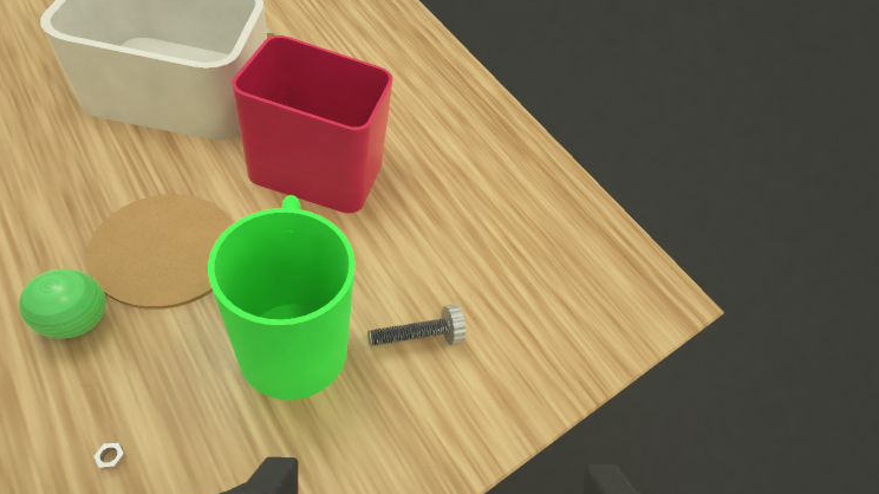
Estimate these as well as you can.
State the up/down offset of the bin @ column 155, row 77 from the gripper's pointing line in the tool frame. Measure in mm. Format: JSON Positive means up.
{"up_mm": 193}
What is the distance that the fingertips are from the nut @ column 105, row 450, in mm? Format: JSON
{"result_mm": 240}
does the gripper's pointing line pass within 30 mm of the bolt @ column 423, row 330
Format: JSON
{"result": true}
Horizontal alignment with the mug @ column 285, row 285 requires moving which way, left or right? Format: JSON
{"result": "left"}
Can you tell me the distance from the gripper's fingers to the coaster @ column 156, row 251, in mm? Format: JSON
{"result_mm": 305}
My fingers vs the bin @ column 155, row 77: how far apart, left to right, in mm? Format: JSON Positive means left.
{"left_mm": 220}
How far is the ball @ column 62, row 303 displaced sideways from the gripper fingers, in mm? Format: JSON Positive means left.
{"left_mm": 221}
